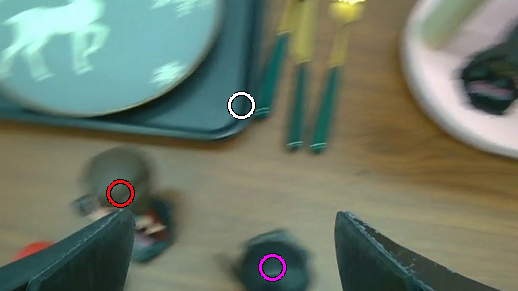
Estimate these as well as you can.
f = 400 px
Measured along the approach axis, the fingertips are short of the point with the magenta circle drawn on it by 2.1 centimeters.
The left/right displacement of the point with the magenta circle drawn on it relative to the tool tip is 1.8 centimeters right.
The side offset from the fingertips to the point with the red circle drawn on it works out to 6.9 centimeters left.
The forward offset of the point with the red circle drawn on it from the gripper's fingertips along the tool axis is 5.7 centimeters.
